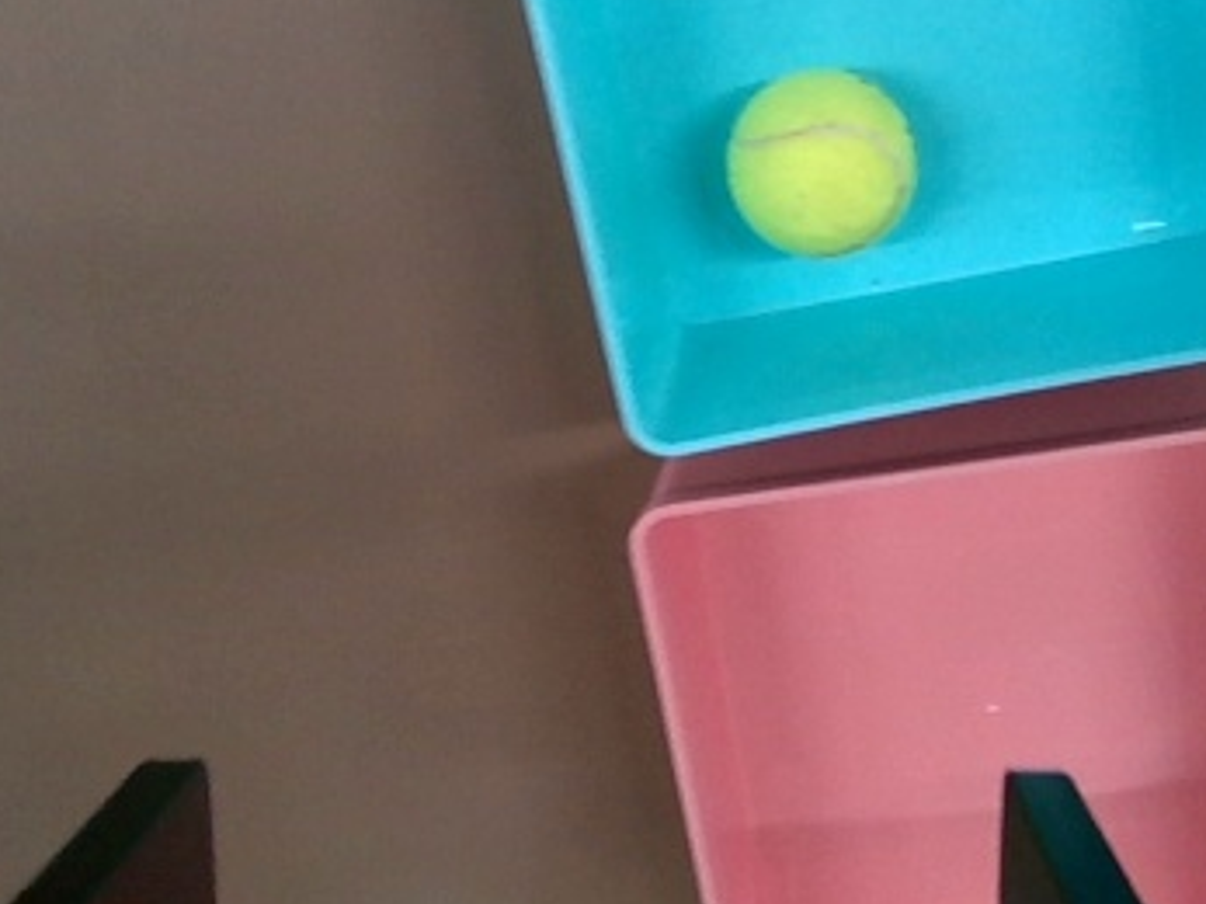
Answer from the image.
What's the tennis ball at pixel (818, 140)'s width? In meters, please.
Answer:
I'd estimate 0.065 meters.
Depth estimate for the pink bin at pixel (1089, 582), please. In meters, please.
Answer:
Approximately 0.566 meters.
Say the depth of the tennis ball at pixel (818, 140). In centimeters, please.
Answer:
The depth is 45.2 centimeters.
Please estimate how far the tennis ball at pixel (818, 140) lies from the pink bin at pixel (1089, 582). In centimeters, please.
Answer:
I get 24.0 centimeters.
